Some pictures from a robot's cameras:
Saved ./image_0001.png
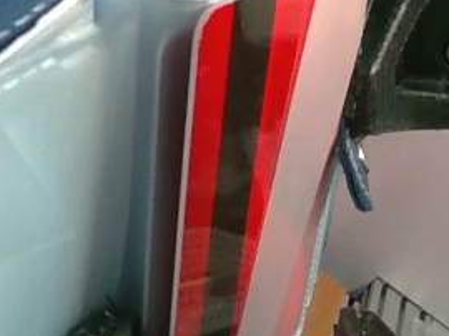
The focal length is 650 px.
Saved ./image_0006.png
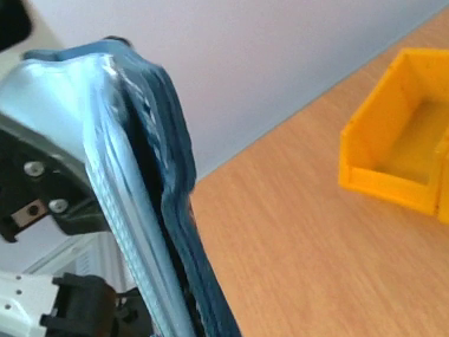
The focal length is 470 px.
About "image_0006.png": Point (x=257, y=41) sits 0.725 metres from the camera.
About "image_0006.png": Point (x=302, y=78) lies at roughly 0.777 metres from the camera.
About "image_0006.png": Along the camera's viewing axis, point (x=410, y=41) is 0.703 metres out.
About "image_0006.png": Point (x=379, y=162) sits 0.571 metres from the camera.
